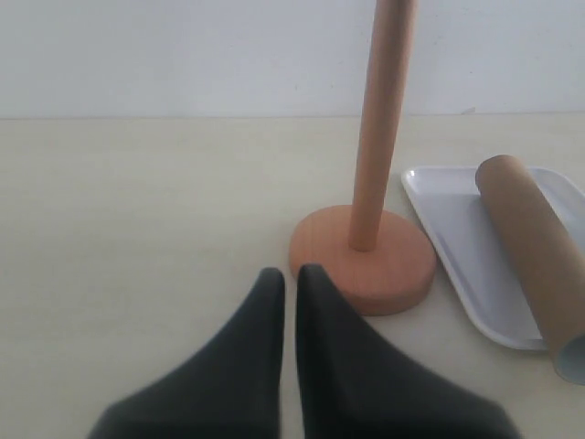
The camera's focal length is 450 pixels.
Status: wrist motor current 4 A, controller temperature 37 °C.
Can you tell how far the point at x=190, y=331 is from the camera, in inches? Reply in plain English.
The distance between the camera and the point at x=190, y=331 comes out to 13.3 in.
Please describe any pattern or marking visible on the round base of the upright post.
The round base appears plain, with no visible pattern or marking.
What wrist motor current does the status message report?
The reported wrist motor current is 4 A.
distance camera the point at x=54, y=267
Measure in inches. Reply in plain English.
The distance between the lens and the point at x=54, y=267 is 15.4 in.
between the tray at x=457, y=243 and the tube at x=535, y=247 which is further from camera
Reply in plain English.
Comparing the tray at x=457, y=243 with the tube at x=535, y=247, the object at greater depth is the tray.
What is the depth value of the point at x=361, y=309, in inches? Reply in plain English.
The point at x=361, y=309 is at a depth of 13.8 in.
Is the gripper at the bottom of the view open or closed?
Closed, or very nearly so.
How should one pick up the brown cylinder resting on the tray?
Grip it across its narrow width.
